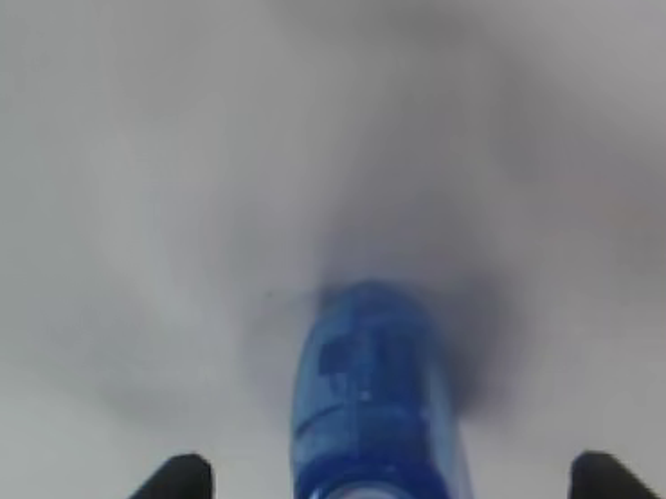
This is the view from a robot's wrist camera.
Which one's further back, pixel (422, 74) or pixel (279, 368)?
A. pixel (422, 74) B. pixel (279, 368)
B.
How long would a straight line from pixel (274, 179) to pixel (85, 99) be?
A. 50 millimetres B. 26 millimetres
B.
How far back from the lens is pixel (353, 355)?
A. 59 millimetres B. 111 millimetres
B.
